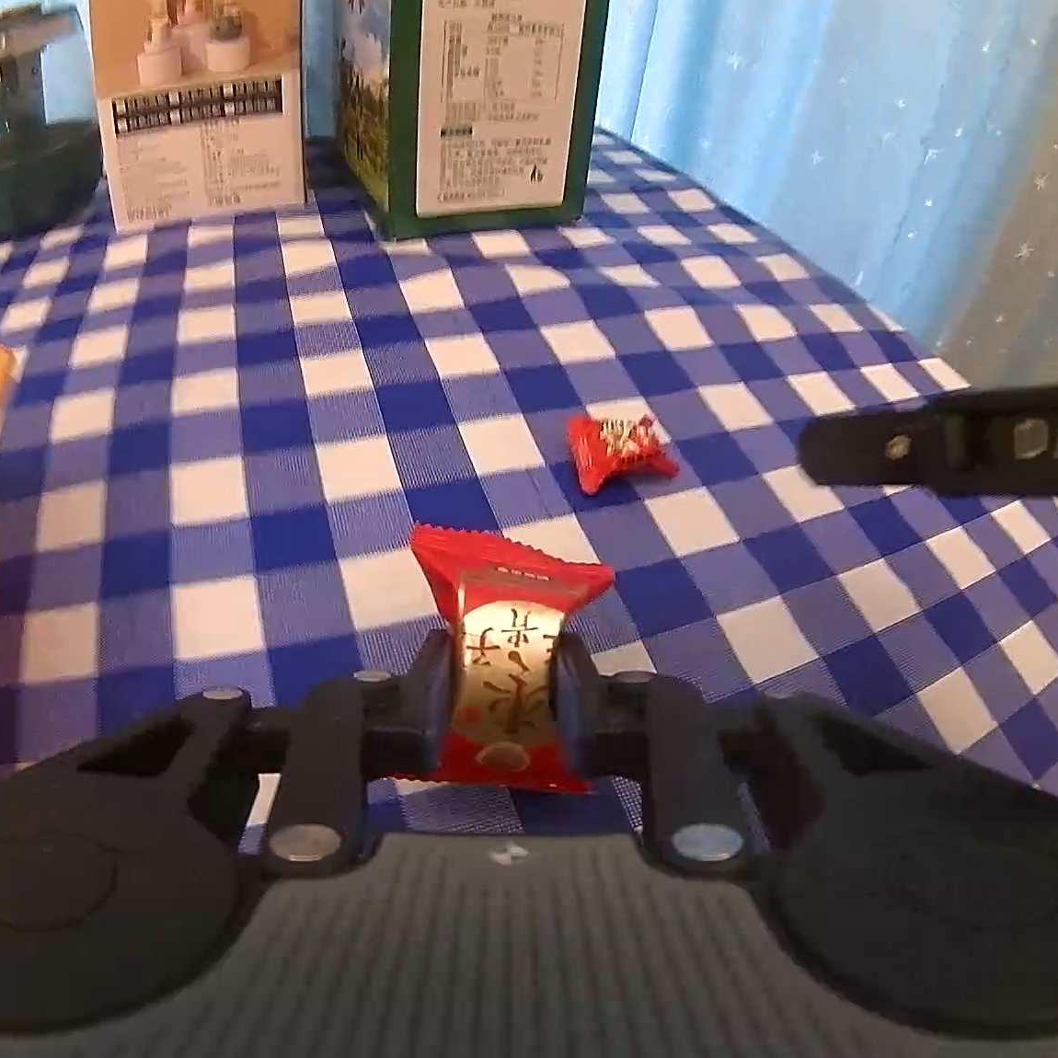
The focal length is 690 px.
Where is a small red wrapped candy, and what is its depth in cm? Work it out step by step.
Position in the image: (618, 450)
Edges: (571, 458), (663, 437)
Size in pixels = √((663 − 571)² + (458 − 437)²) = 94 px
Real size ≈ 3.6 cm
Depth = focal length × real size / size in pixels = 690 × 3.6 / 94 = 26.4 cm
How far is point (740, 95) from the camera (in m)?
0.645
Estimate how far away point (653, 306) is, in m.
0.342
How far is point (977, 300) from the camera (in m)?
0.893
